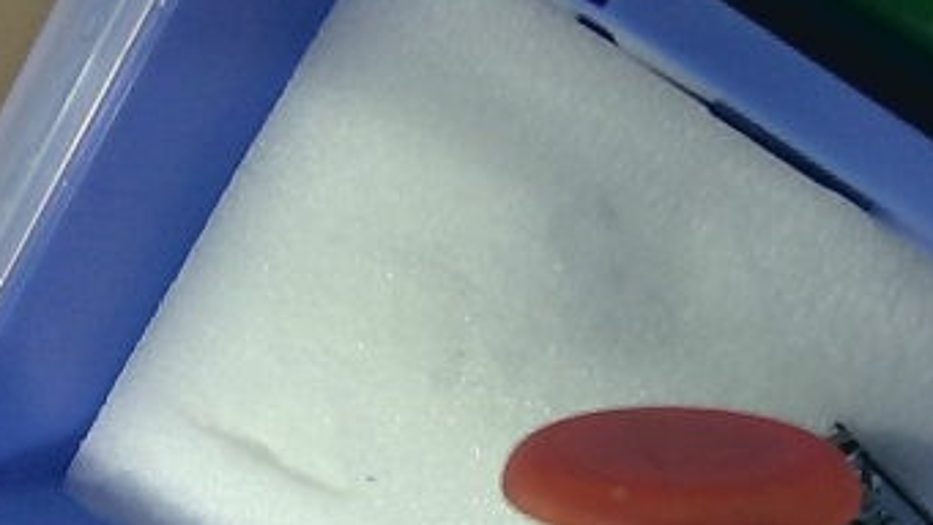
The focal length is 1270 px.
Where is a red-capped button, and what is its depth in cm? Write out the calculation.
Pixel: (666, 493)
Edge pixels: (510, 497), (860, 497)
Span in the image = 860 - 510 = 350 px
Physical span ≈ 4.2 cm
Distance from the camera = focal length · physical span / span in the image = 1270 · 4.2 / 350 = 15.2 cm
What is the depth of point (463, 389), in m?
0.324
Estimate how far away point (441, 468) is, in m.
0.327
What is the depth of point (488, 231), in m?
0.317
